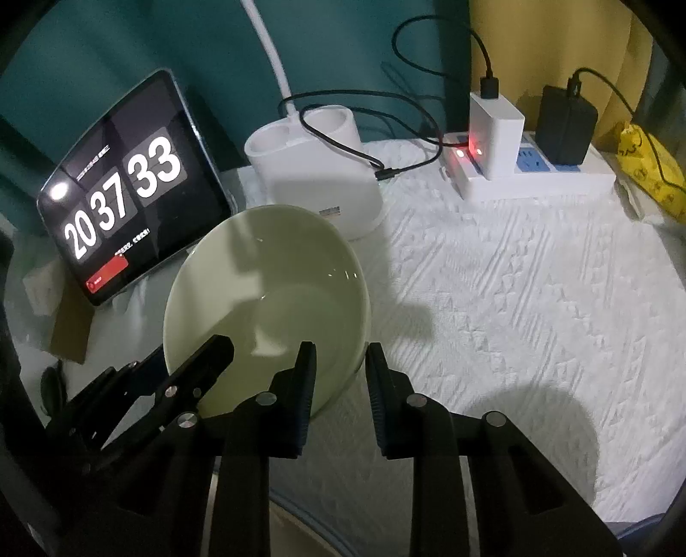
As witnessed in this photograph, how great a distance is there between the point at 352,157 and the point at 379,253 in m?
0.08

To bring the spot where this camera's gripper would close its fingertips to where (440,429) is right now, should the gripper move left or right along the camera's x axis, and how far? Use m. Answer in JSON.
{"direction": "right", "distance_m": 0.027}

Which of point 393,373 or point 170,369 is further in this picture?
point 170,369

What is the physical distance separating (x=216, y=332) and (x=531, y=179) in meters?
0.27

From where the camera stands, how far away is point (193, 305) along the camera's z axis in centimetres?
14.9

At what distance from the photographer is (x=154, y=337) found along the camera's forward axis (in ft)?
0.68

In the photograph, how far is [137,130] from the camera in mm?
160

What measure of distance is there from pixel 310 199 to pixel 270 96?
0.10 meters

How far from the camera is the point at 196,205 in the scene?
211 mm

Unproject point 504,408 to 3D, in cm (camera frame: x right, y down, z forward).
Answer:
(9.9, 7.8, 12.2)

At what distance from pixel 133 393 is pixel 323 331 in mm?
125

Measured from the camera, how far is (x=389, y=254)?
0.618ft

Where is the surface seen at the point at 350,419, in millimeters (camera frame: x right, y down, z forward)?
(6, 85, 145)

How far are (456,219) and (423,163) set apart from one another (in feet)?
0.21

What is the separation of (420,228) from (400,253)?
0.03 metres

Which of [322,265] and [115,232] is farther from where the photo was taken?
[115,232]

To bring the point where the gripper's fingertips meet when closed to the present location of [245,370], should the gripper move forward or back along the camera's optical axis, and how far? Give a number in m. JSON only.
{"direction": "forward", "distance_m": 0.032}

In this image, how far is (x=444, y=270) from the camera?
0.17m

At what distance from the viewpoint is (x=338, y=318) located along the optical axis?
159 millimetres

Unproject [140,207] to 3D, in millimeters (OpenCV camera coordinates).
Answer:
(-194, -71, 197)

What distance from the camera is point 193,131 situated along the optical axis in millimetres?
177

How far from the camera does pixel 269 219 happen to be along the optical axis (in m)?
0.14

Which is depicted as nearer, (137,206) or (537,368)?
(537,368)

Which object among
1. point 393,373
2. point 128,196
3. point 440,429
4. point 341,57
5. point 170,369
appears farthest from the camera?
point 128,196

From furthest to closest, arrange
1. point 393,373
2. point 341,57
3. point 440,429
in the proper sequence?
point 341,57, point 393,373, point 440,429

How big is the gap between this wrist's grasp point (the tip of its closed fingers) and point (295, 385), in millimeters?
46

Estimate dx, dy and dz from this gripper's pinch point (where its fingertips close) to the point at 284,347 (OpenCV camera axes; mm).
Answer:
(-38, 8, 39)
